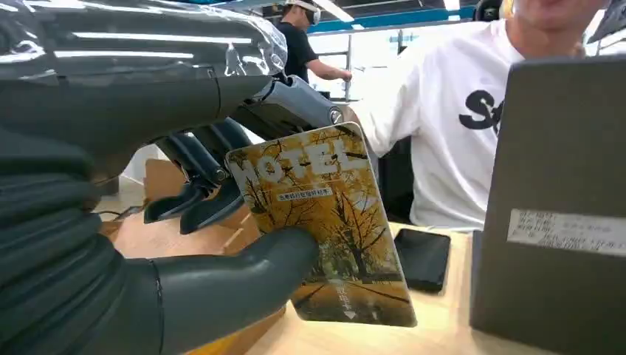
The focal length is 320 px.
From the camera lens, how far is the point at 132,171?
82.3cm
